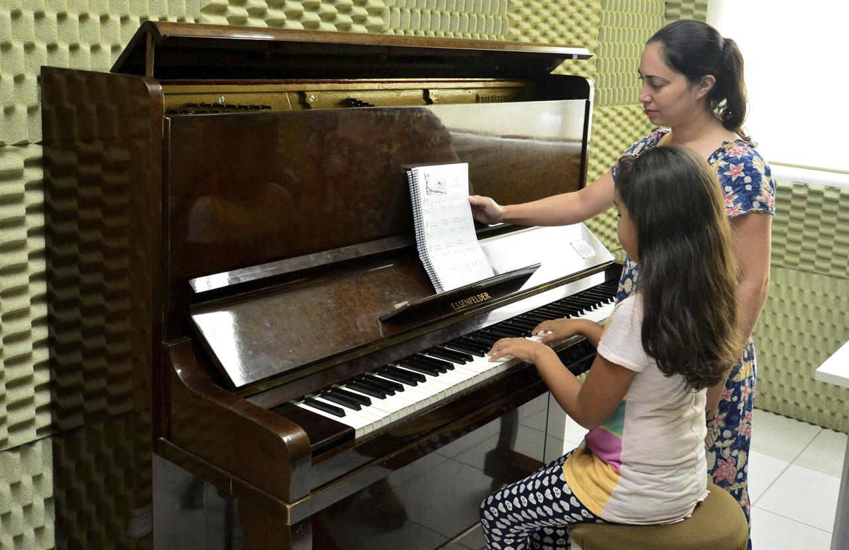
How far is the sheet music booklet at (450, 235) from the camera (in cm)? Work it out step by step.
Edges: (432, 164), (462, 287)
Real span ≈ 36.1 cm
Apparent span = √((462 − 432)² + (287 − 164)²) = 127 px
Focal length ≈ 860 px
Distance = focal length × real span / apparent span = 860 × 36.1 / 127 = 244.5 cm
